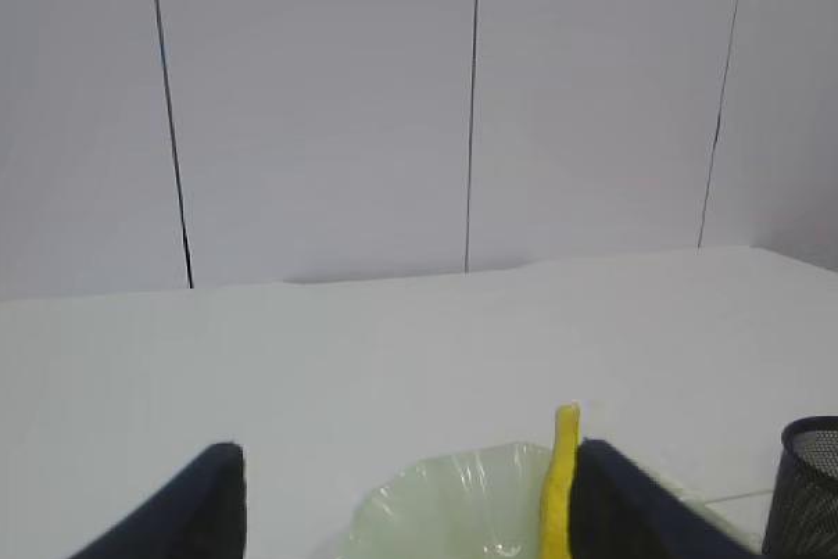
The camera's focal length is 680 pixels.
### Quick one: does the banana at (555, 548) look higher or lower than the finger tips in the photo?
The banana at (555, 548) is lower in the photo.

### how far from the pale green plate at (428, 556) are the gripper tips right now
The pale green plate at (428, 556) is 28.6 cm away.

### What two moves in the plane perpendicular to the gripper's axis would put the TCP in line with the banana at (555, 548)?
That's 8.4 cm to the right and 18.3 cm down.

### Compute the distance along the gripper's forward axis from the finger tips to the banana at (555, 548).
Close to 20.3 cm.

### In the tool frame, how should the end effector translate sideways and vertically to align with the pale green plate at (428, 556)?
Aligning the claw with the pale green plate at (428, 556) in the gripper frame takes 1.5 cm to the right and 19.5 cm down.

